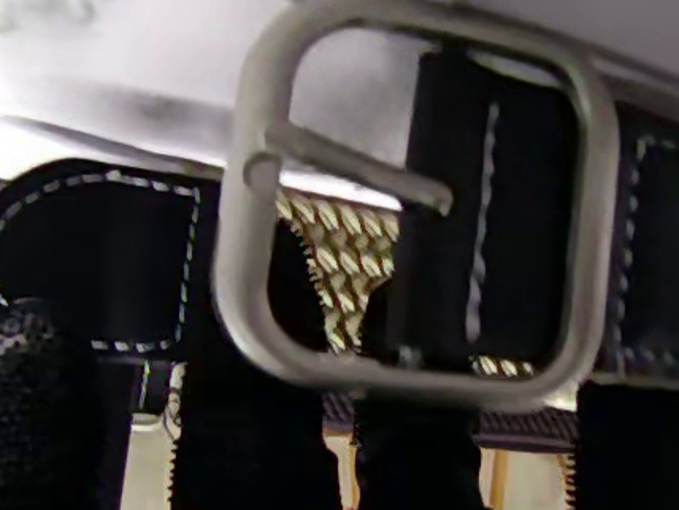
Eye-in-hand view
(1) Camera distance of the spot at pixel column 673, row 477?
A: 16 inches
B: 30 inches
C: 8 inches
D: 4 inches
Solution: D
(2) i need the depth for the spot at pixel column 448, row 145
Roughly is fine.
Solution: 3 inches
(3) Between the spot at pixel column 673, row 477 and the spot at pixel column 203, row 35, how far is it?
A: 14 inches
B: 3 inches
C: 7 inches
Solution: B
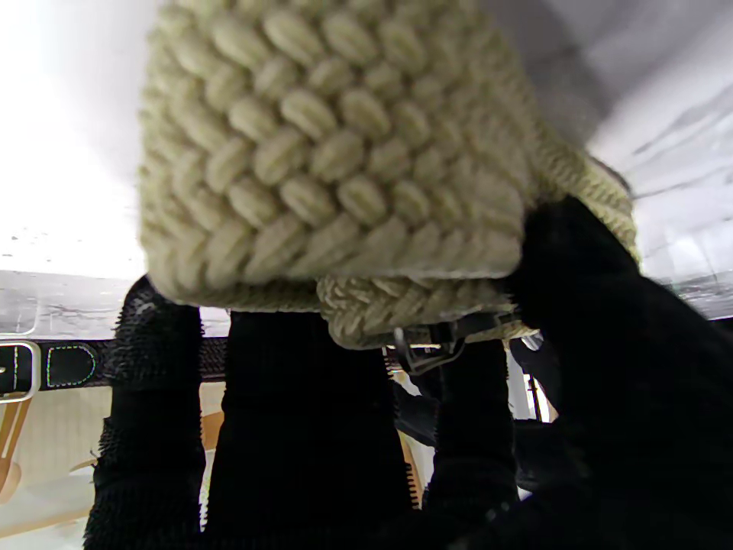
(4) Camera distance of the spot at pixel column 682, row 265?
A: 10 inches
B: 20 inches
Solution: A
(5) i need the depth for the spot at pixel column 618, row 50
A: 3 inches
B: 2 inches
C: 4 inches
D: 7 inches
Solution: A
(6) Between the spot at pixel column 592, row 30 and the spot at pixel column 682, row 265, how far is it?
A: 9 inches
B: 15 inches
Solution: A
